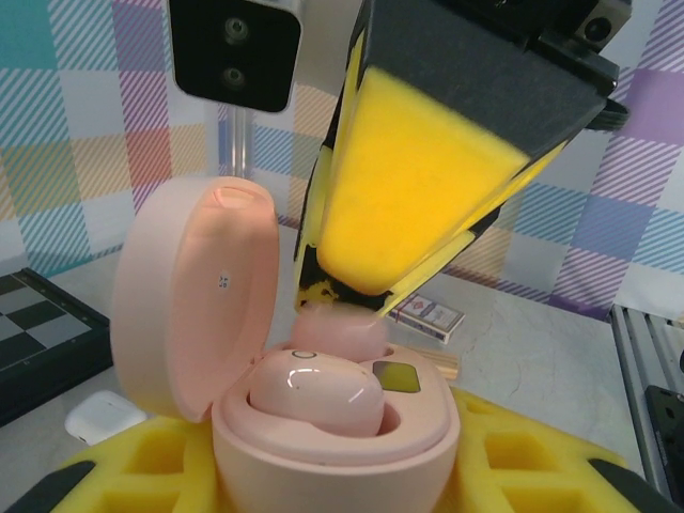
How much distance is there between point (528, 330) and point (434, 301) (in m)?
0.13

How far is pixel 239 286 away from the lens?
86 mm

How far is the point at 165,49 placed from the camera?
665 millimetres

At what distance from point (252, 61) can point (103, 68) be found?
56.4cm

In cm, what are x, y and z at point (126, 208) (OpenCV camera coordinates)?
(-34.0, -8.0, 67.9)

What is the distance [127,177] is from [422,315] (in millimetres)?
504

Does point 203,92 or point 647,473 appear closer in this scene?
point 203,92

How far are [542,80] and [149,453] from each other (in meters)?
0.10

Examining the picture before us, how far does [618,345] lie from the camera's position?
567mm

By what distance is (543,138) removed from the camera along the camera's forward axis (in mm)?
77

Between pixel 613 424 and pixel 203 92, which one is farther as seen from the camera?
pixel 613 424

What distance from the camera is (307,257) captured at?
111 mm

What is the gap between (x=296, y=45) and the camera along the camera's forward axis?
5.50 inches

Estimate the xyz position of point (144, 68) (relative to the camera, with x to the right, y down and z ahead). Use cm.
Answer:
(-29.5, -29.2, 64.2)

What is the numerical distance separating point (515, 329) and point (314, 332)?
0.55 m

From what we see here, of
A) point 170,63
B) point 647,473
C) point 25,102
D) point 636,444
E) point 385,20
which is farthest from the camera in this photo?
point 170,63

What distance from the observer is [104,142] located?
0.61 metres

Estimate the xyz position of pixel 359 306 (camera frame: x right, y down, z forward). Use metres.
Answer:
(0.006, 0.012, 0.105)

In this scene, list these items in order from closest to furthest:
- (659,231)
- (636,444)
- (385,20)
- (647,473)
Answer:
(385,20), (647,473), (636,444), (659,231)

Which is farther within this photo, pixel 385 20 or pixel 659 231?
pixel 659 231

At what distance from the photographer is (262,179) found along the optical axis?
2.932 ft

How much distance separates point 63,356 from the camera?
378 millimetres

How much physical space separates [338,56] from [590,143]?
60.0 centimetres
